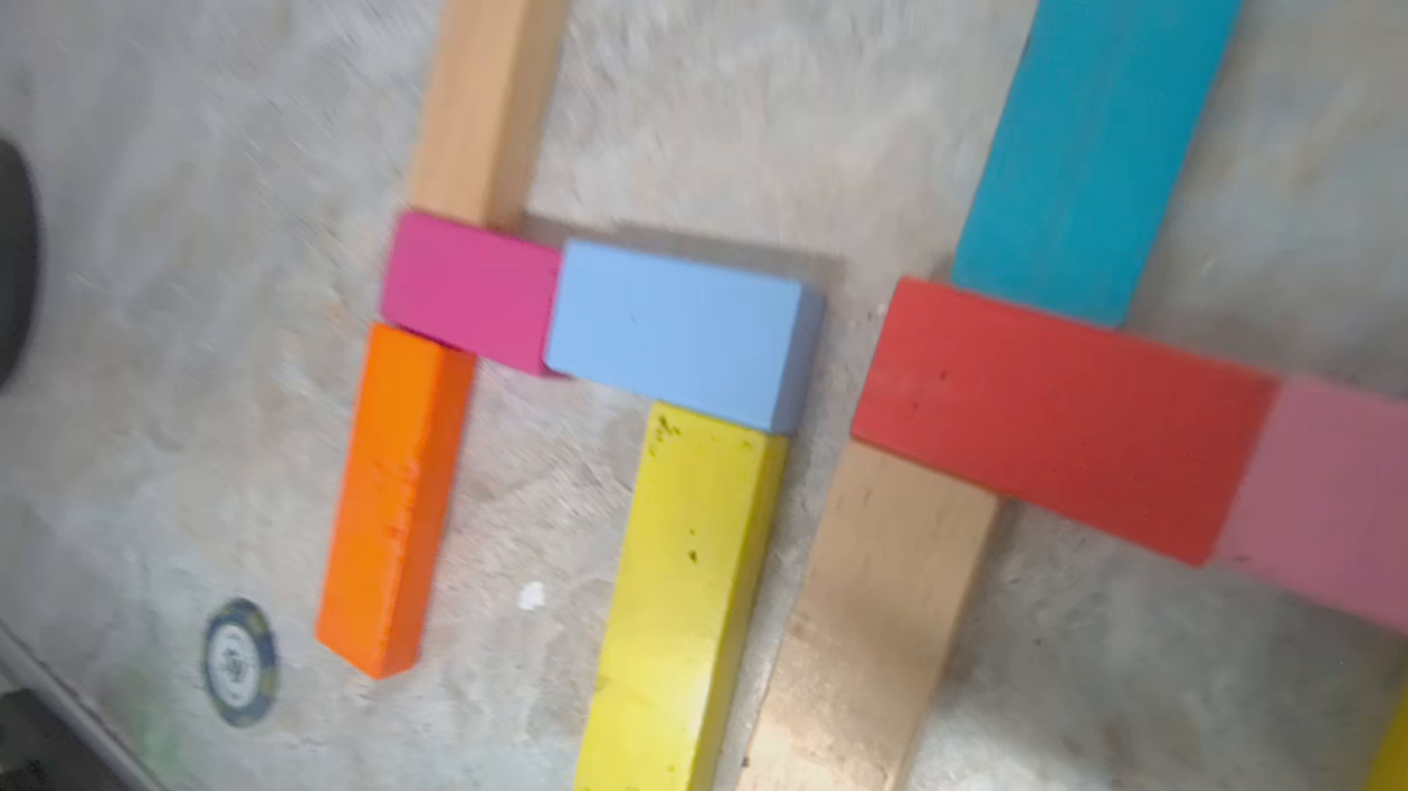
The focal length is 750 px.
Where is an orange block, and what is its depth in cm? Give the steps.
Pixel: (412, 400)
Opposite edges: (360, 668), (425, 340)
Span in pixels = √((425 − 360)² + (668 − 340)²) = 334 px
Actual span ≈ 8.8 cm
Depth = focal length × actual span ÷ span in pixels = 750 × 8.8 ÷ 334 = 19.8 cm
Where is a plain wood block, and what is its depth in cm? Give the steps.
Pixel: (904, 531)
Opposite edges: (773, 672), (922, 722)
Span in pixels = √((922 − 773)² + (722 − 672)²) = 157 px
Actual span ≈ 2.9 cm
Depth = focal length × actual span ÷ span in pixels = 750 × 2.9 ÷ 157 = 13.9 cm
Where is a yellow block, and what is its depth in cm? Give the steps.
Pixel: (710, 465)
Opposite edges: (609, 617), (741, 646)
Span in pixels = √((741 − 609)² + (646 − 617)²) = 135 px
Actual span ≈ 3.0 cm
Depth = focal length × actual span ÷ span in pixels = 750 × 3.0 ÷ 135 = 16.7 cm
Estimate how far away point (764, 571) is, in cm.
16.6
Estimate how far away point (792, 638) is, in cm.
14.9
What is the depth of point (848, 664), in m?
0.14
